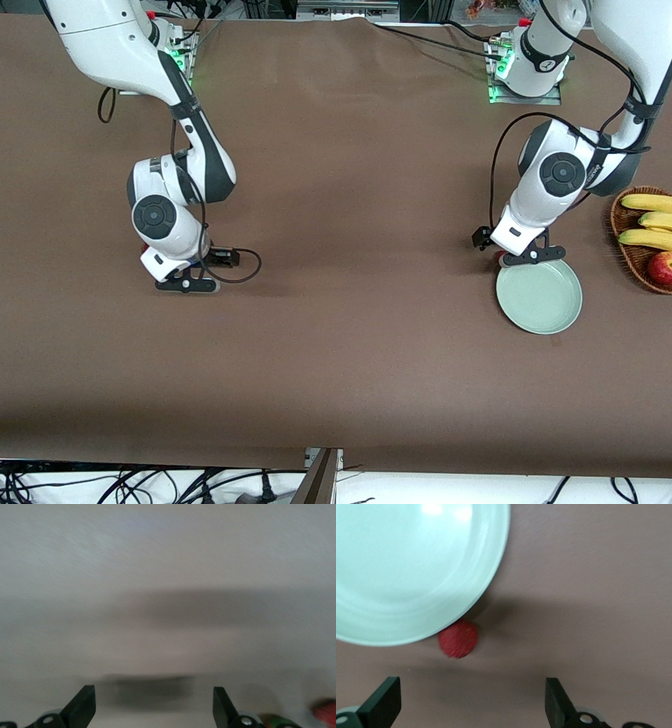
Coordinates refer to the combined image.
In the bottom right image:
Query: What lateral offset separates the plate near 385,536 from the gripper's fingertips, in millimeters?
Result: left by 72 mm
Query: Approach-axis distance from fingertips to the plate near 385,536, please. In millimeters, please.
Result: around 38 mm
